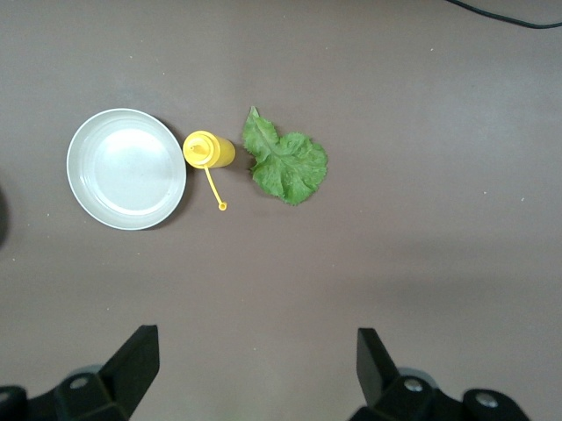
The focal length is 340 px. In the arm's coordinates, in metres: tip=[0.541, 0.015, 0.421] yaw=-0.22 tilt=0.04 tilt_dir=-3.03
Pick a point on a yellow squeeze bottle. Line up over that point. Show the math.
Yellow squeeze bottle: pixel (207, 151)
Spot straight below the gripper: (283, 215)
Offset right in the image ≈ -0.089 m
Offset up in the image ≈ 0.102 m
Image right, in the arm's axes = (cos(yaw), sin(yaw)) = (cos(-0.22), sin(-0.22)) = (0.976, -0.218)
Image up, in the arm's axes = (-sin(yaw), cos(yaw)) = (0.218, 0.976)
Move = offset right · image right + offset up · image up = -0.089 · (0.976, -0.218) + 0.102 · (0.218, 0.976) = (-0.065, 0.119) m
Goal = tip + move = (0.541, 0.015) + (-0.065, 0.119) = (0.476, 0.134) m
Distance to move = √((-0.065)² + 0.119²) = 0.136 m
Already lined up (within 0.02 m)? 0.136 ≥ 0.02, so no
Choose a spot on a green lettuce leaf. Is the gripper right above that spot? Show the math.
Green lettuce leaf: pixel (290, 170)
Spot straight below the gripper: (283, 215)
Offset right in the image ≈ 0.014 m
Offset up in the image ≈ 0.076 m
Image right, in the arm's axes = (cos(yaw), sin(yaw)) = (cos(-0.22), sin(-0.22)) = (0.976, -0.218)
Image up, in the arm's axes = (-sin(yaw), cos(yaw)) = (0.218, 0.976)
Move = offset right · image right + offset up · image up = 0.014 · (0.976, -0.218) + 0.076 · (0.218, 0.976) = (0.030, 0.071) m
Goal = tip + move = (0.541, 0.015) + (0.030, 0.071) = (0.571, 0.086) m
Distance to move = √(0.030² + 0.071²) = 0.077 m
Lined up (within 0.02 m)? 0.077 ≥ 0.02, so no
